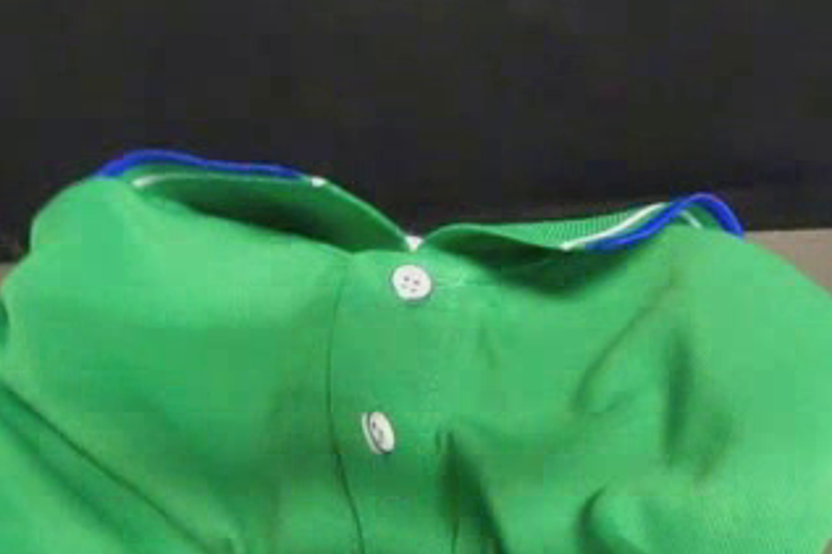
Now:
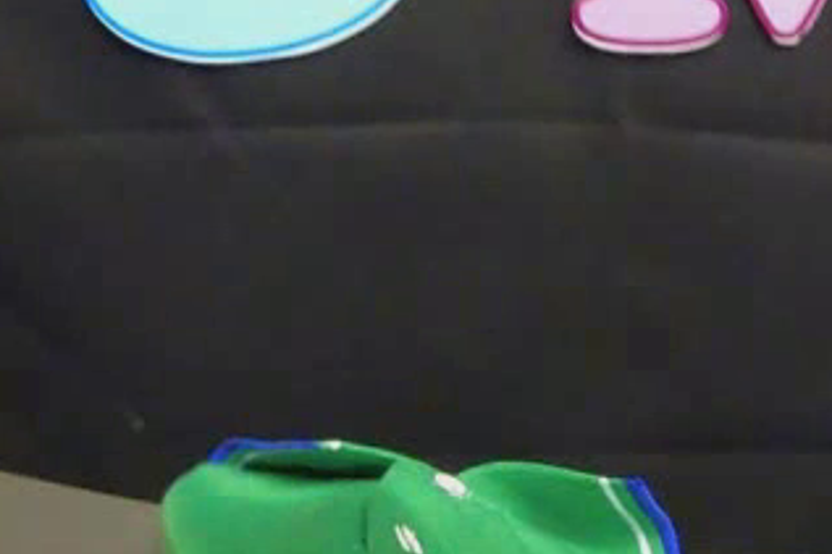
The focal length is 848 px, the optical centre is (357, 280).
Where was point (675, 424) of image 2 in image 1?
[597, 164]
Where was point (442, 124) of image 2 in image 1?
out of view
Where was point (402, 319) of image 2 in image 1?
[280, 85]
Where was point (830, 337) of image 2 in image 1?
[743, 69]
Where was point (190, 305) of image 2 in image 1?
[49, 107]
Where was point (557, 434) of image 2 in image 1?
[474, 187]
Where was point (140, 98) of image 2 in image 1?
out of view
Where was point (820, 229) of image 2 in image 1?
out of view
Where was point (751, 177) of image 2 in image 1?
out of view
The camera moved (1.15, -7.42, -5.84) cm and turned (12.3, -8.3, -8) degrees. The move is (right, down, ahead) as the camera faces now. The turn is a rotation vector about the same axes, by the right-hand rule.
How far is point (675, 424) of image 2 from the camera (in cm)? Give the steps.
Same point in image 1: (597, 164)
Lens distortion: too large to triangulate
Depth ≈ 75.2 cm
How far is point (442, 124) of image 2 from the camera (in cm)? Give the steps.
Same point in image 1: out of view, so can't triangulate
Depth ≈ 65.6 cm
